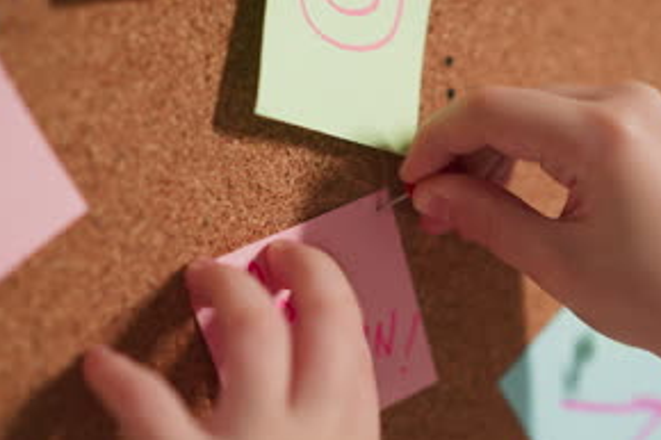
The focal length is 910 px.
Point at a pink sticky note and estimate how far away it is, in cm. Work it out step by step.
Position in the image: (370, 283)
Endpoints: (302, 224), (436, 379)
Size in the image = sqrt((436 - 302)^2 + (379 - 224)^2) = 205 px
True size: about 6.5 cm
Depth = focal length * true size / size in the image = 910 * 6.5 / 205 = 28.9 cm
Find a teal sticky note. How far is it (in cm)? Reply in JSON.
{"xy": [605, 422], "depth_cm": 34.8}
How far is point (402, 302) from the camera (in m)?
0.29
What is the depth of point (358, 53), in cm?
27.3
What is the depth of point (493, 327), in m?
0.32
